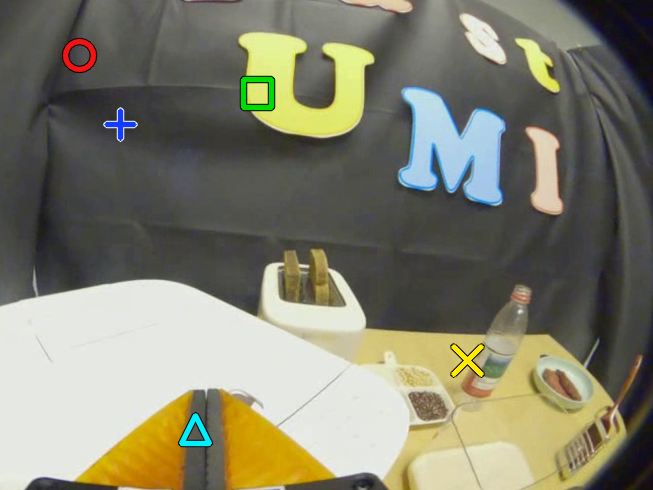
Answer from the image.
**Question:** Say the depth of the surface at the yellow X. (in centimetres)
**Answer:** 66.1 cm

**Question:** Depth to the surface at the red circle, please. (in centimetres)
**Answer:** 60.5 cm

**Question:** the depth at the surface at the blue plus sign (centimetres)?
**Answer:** 66.5 cm

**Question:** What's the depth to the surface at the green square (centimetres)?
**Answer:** 71.4 cm

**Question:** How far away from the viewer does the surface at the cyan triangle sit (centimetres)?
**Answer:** 9.3 cm

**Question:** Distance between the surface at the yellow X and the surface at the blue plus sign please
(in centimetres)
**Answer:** 107.9 cm

